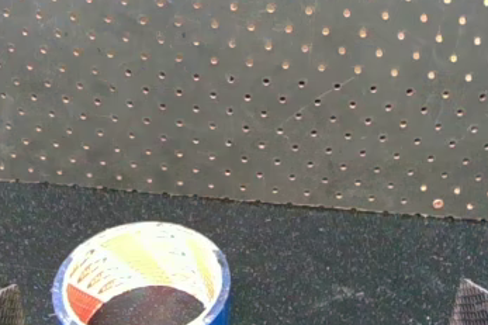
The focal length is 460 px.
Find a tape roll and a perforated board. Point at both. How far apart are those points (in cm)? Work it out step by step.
Tape roll: at (144, 255), depth ~ 27.7 cm
Perforated board: at (397, 51), depth ~ 31.4 cm
Offset across the image ~ 21.0 cm
Depth offset = 31.4 - 27.7 = 3.7 cm
Distance = sqrt(offset across the image**2 + depth offset**2) = sqrt(21.0**2 + 3.7**2) = 21.3 cm
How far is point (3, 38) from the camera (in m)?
0.34
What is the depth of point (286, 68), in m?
0.33
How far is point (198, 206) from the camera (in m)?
0.38
